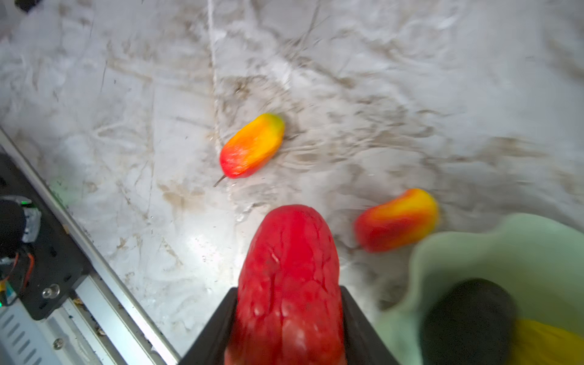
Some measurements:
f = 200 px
Can you tell how far the spot at pixel 440,189 is from the camera?
(A) 0.217 m (B) 0.023 m (C) 0.048 m (D) 0.102 m

A

Please identify which of the spot at pixel 109,103 and the spot at pixel 297,217 is nearest the camera.
(A) the spot at pixel 109,103 (B) the spot at pixel 297,217

B

Of the spot at pixel 375,226 and the spot at pixel 186,297, which lies nearer to the camera?
(A) the spot at pixel 375,226 (B) the spot at pixel 186,297

A

What's the camera's distance to the spot at pixel 473,55?
(A) 0.518 m (B) 0.110 m (C) 1.124 m (D) 0.239 m

D

How far away from the viewer does the spot at pixel 107,243 sit?
(A) 0.127 m (B) 0.235 m (C) 0.437 m (D) 0.068 m

B

Estimate how far the spot at pixel 473,55 lies from the spot at pixel 107,243 in the physical scene.
(A) 0.472 m (B) 0.314 m (C) 0.208 m (D) 0.138 m

A

